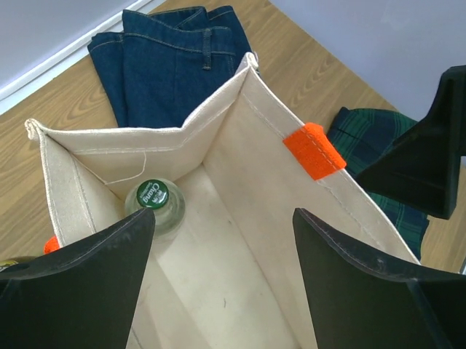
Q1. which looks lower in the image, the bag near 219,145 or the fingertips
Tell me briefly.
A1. The fingertips are lower in the image.

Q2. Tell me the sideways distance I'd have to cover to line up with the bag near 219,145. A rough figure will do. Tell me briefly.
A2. About 0.01 m left, I think.

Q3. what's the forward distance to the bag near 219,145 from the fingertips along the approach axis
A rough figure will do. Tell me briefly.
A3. 0.14 m ahead.

